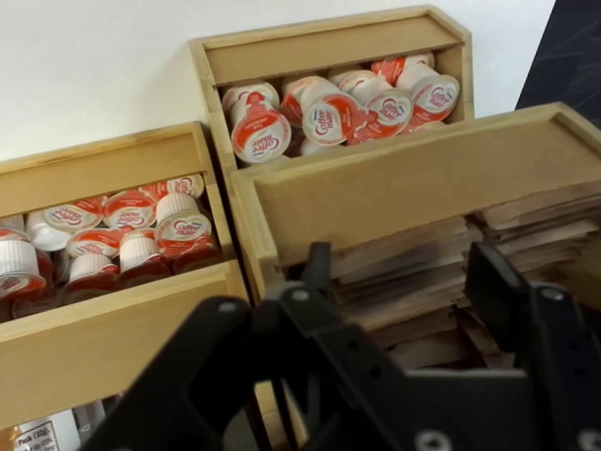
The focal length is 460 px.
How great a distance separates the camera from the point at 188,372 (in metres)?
0.093

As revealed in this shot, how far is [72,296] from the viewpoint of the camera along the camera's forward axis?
0.305 metres

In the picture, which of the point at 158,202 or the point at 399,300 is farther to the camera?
the point at 158,202

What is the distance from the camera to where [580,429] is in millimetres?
70

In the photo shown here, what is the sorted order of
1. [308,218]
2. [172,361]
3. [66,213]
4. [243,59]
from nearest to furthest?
[172,361]
[308,218]
[243,59]
[66,213]

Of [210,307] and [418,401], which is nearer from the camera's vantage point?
[418,401]

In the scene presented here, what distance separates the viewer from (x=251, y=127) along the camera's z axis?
0.259 m

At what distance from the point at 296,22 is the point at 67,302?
0.233 metres

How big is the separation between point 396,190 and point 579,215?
0.084m

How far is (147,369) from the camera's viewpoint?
0.095 metres

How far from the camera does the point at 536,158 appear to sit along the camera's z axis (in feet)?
0.645

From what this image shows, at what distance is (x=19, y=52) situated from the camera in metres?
0.259

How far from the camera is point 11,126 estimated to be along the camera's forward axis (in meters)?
0.284

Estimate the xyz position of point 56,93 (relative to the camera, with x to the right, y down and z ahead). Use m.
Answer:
(-0.145, -0.079, 0.279)

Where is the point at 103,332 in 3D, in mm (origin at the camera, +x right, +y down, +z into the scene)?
(-89, 49, 211)

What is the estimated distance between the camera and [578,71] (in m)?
1.571

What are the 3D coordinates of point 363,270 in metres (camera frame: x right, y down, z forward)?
(0.026, 0.019, 0.188)

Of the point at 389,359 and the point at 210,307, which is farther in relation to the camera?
the point at 210,307

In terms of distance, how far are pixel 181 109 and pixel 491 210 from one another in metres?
0.213

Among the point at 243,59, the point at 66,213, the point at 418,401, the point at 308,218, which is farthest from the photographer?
the point at 66,213

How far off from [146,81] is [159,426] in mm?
253

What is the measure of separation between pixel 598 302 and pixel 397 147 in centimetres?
12.1

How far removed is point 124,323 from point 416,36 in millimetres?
230
